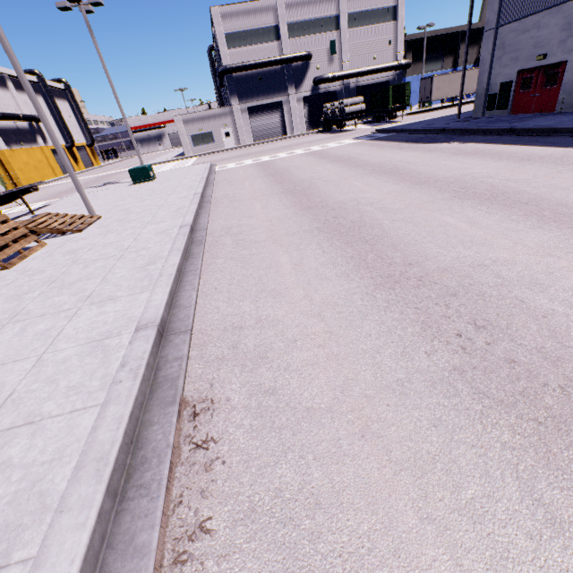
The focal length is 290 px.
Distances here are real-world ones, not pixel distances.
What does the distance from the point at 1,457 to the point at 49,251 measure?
7886mm

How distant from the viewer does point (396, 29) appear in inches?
1527

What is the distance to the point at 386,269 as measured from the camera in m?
4.92

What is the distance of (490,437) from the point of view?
233cm

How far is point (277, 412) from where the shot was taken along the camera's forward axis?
113 inches

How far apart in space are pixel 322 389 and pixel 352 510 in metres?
1.09

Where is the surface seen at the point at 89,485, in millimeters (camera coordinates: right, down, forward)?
(-1546, 1560, 2244)

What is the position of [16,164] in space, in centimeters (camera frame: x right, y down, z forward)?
(-3904, -1768, 4144)

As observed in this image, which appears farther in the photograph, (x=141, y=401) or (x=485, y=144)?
(x=485, y=144)

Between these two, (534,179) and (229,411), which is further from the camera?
(534,179)

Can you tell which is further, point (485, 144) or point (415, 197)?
point (485, 144)

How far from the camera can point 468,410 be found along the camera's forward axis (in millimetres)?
2557

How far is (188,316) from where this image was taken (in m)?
4.54

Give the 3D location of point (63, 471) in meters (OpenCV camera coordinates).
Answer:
(-1.88, 1.56, 2.41)

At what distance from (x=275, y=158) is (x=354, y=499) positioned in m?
23.2

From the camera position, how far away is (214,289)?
532cm

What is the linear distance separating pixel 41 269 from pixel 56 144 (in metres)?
6.56

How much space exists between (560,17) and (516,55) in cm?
259

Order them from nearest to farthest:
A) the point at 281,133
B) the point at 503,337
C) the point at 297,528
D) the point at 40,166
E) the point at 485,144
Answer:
the point at 297,528 → the point at 503,337 → the point at 485,144 → the point at 281,133 → the point at 40,166

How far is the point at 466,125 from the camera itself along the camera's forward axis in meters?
17.7

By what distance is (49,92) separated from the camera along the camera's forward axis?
51.9 metres

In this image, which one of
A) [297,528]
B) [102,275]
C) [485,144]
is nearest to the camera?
[297,528]

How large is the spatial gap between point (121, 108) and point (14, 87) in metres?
46.6
